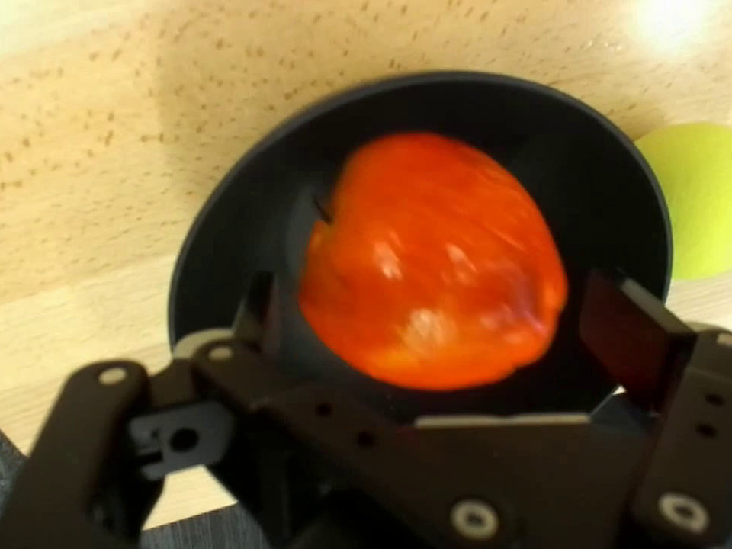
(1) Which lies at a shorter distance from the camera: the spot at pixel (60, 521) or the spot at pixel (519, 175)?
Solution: The spot at pixel (60, 521).
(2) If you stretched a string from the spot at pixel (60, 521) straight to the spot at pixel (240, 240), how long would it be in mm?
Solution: 140 millimetres.
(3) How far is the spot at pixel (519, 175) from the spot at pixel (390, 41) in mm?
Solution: 70 millimetres.
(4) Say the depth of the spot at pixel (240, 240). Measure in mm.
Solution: 204 millimetres.
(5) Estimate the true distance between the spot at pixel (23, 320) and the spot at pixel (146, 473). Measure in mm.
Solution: 177 millimetres.
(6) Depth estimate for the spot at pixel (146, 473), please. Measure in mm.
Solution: 102 millimetres.
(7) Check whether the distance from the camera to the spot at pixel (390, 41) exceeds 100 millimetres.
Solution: Yep.
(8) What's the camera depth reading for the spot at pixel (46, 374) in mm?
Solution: 257 millimetres.
